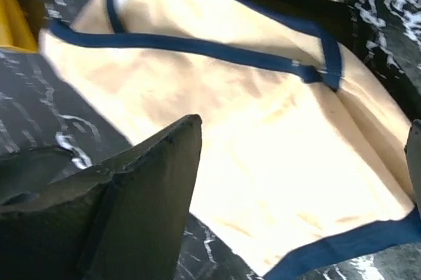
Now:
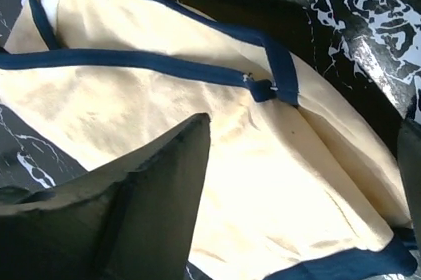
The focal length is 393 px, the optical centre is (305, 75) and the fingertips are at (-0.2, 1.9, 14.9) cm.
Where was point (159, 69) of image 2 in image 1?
[214, 55]
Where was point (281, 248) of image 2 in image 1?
[306, 223]
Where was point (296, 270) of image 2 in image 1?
[318, 245]
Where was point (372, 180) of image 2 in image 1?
[397, 159]
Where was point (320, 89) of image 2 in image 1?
[361, 74]
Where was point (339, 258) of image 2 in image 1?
[361, 231]
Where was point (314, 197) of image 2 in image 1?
[347, 170]
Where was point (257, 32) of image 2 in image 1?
[312, 23]
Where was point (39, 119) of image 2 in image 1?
[102, 93]
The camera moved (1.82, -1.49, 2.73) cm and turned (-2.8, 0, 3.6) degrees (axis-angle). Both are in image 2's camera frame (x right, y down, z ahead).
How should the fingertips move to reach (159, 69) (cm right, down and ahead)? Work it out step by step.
Same point in image 1: (214, 55)
Lens distortion: small
Corrected for the turn = (214, 55) rotated by (2.8, 0, -3.6) degrees = (212, 41)
Shift in x = 212 - 159 = 53 px
Pixels from centre = 212 - 305 = -93 px
Depth = (focal length * move right - pixels from centre * move ahead) / shift = (393 * 1.82 - (-93) * 2.73) / 53 = (715.26 - (-253.89)) / 53 = 969.15 / 53 = 18.3 cm
Right of the camera = (x - centre x) * depth / focal length = (159 - 305) * 18.3 / 393 = -6.8 cm
Down from the camera = (y - centre y) * depth / focal length = (69 - 75) * 18.3 / 393 = -0.3 cm
From the fingertips = (right, down, depth) - fingertips = (-6.8, -0.3, 18.3) - (-0.2, 1.9, 14.9) = (-6.6, -2.2, 3.4) cm
Between the fingers? no
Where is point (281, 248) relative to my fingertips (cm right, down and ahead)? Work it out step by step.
Same point in image 1: (306, 223)
Lens distortion: small
Corrected for the turn = (306, 223) rotated by (2.8, 0, -3.6) degrees = (315, 201)
Shift in y = 201 - 248 = -47 px
Pixels from centre = 201 - 75 = 126 px
Depth = (focal length * move down - pixels from centre * move ahead) / shift = (393 * (-1.49) - 126 * 2.73) / (-47) = (-585.57 - 343.98) / (-47) = -929.55 / (-47) = 19.8 cm
Right of the camera = (x - centre x) * depth / focal length = (281 - 305) * 19.8 / 393 = -1.2 cm
Down from the camera = (y - centre y) * depth / focal length = (248 - 75) * 19.8 / 393 = 8.7 cm
From the fingertips = (right, down, depth) - fingertips = (-1.2, 8.7, 19.8) - (-0.2, 1.9, 14.9) = (-1.0, 6.8, 4.9) cm
Between the fingers? no
